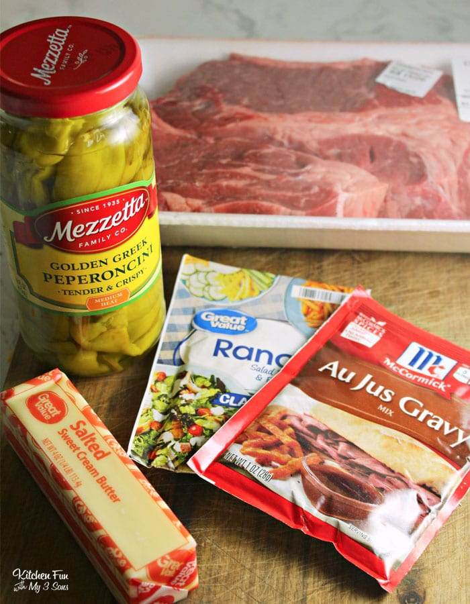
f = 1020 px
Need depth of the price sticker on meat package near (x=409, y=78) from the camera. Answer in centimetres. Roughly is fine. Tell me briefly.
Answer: 80 cm or so.
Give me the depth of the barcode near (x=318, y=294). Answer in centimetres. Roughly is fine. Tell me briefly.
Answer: The camera is 61 cm from the barcode near (x=318, y=294).
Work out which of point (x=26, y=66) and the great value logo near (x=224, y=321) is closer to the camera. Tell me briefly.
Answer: Point (x=26, y=66) is closest.
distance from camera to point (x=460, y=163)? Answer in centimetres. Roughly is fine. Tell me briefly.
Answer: Point (x=460, y=163) sits about 70 cm away.
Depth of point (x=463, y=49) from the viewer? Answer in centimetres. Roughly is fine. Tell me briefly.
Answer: 82 cm, roughly.
